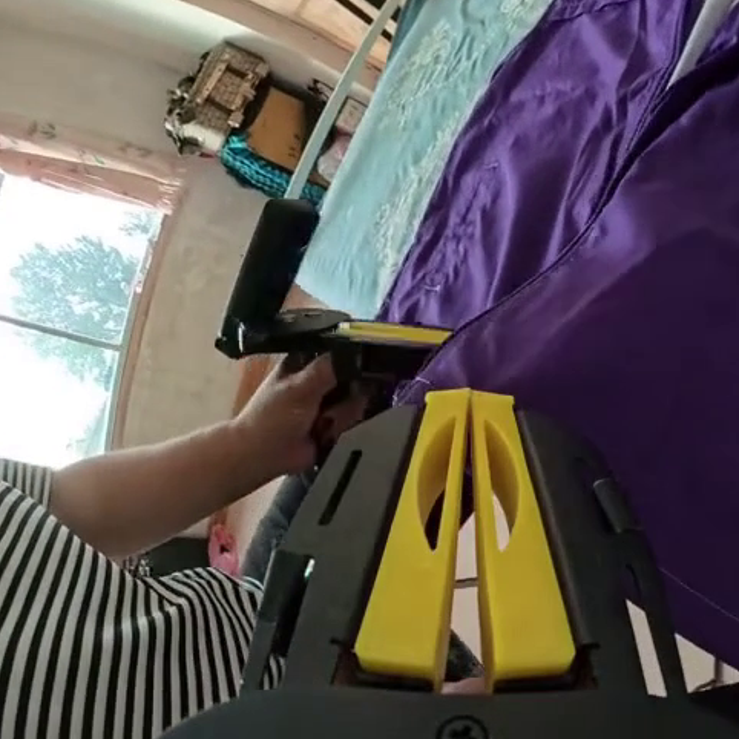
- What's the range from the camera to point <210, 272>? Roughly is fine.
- I'd estimate 254 centimeters.
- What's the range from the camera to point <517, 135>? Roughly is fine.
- I'd estimate 39 centimeters.
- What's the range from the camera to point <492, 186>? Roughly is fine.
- I'd estimate 40 centimeters.
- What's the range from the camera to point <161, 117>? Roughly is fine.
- I'd estimate 214 centimeters.
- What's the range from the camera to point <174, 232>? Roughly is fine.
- I'd estimate 238 centimeters.
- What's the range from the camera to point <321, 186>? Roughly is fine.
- I'd estimate 205 centimeters.
